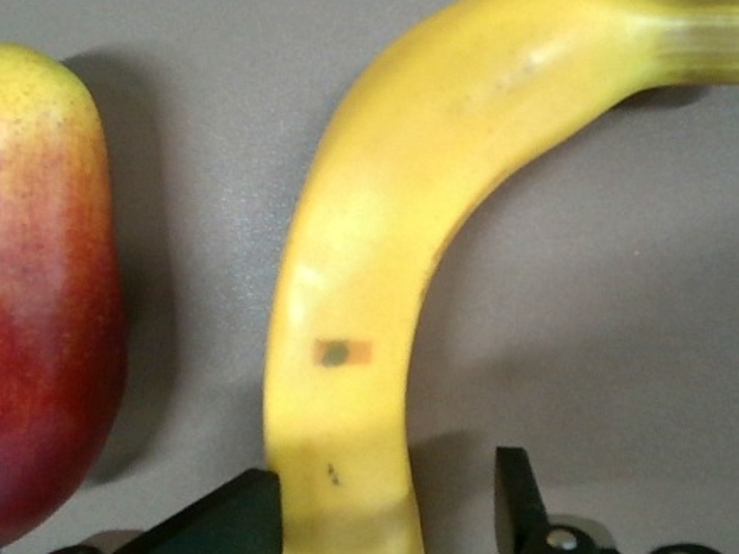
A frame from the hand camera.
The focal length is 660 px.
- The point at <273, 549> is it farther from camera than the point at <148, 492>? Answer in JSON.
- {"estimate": false}
